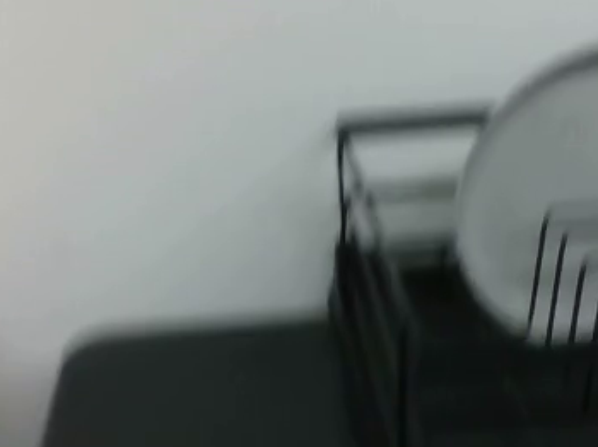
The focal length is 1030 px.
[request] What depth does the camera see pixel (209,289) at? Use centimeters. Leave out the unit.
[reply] 77.3
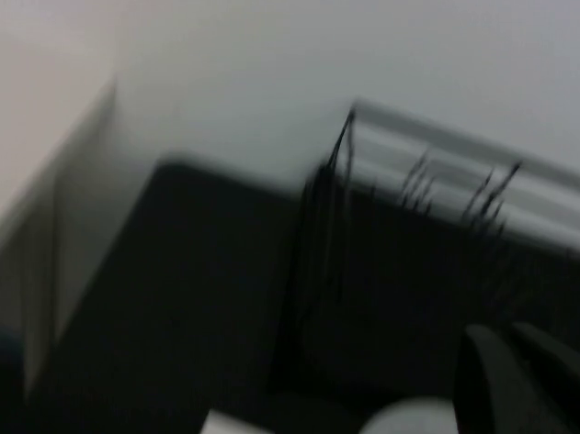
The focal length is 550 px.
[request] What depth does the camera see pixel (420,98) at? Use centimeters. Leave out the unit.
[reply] 65.5
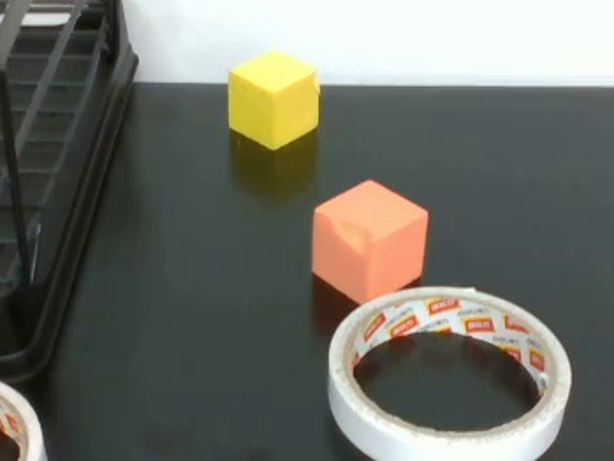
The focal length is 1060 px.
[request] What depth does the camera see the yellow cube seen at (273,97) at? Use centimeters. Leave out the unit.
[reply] 61.2
